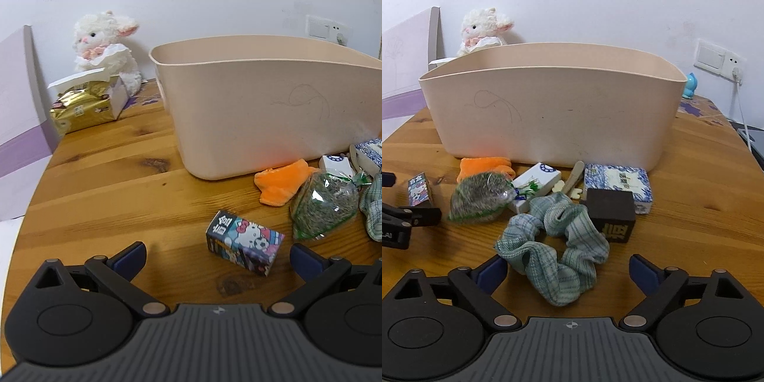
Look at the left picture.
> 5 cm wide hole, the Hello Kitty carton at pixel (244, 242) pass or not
Yes
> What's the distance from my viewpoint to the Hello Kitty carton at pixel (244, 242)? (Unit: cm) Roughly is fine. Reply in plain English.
The Hello Kitty carton at pixel (244, 242) has a depth from the camera of 14 cm.
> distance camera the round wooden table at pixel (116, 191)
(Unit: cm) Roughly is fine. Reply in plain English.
Relative to the camera, the round wooden table at pixel (116, 191) sits at a depth of 21 cm.
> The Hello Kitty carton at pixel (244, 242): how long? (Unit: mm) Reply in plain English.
The longest measurement of the Hello Kitty carton at pixel (244, 242) is around 49 mm.
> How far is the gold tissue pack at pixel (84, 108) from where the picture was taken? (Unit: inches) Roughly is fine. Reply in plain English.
The distance between the lens and the gold tissue pack at pixel (84, 108) is 12 in.
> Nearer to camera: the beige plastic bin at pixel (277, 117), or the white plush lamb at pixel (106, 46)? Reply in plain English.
Between the white plush lamb at pixel (106, 46) and the beige plastic bin at pixel (277, 117), the nearer to the camera turns out to be the beige plastic bin.
